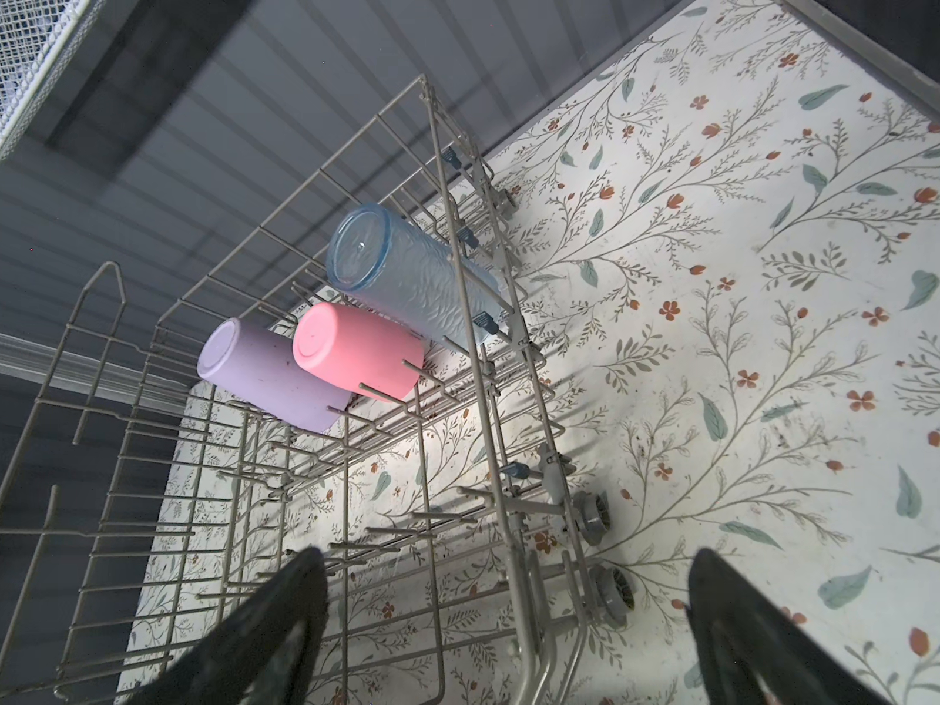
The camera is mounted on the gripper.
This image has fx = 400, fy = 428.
Seen from the wrist camera, the pink cup at (349,346) is offset from the fingertips by 134 millimetres left.
The z-distance from the camera to the pink cup at (349,346) is 346 millimetres.
